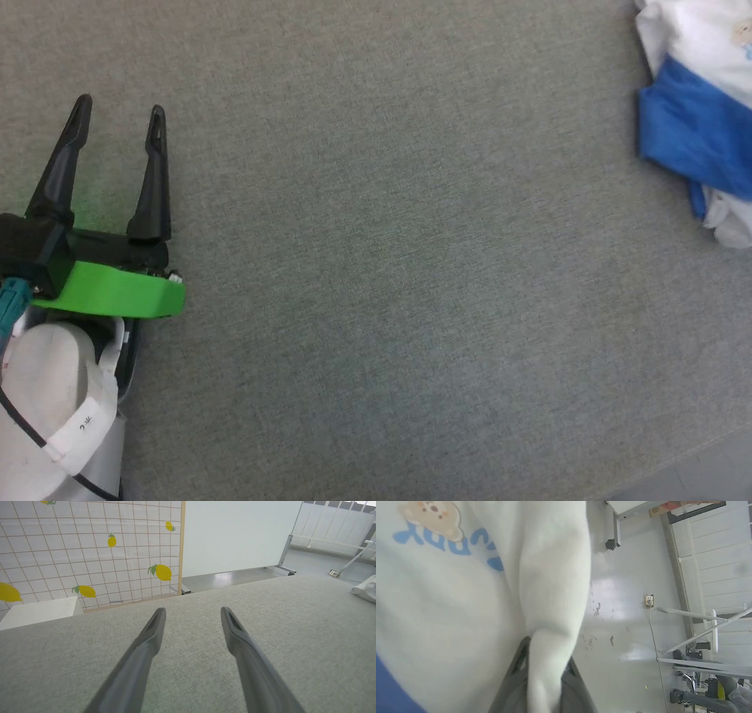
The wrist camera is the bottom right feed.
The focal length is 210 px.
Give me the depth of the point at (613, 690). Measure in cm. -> 106.4 cm.
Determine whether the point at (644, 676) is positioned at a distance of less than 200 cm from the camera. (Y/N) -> Y.
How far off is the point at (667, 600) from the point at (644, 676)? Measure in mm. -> 1023 mm.
